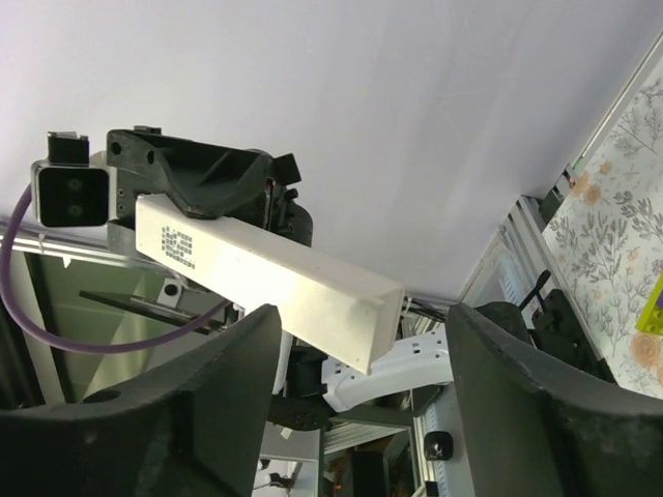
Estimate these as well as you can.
[INFO] direct distance the spot at pixel (538, 371)–the spot at pixel (468, 26) (centimeters): 61
[INFO] the spot at pixel (542, 473) camera range (centimeters): 6
[INFO] real distance the spot at pixel (283, 176) to the spot at pixel (357, 424) (centimeters): 231
[INFO] viewer distance to the spot at pixel (303, 32) (centimeters): 60
[INFO] range the spot at pixel (303, 32) to the spot at pixel (387, 458) (centimeters): 274
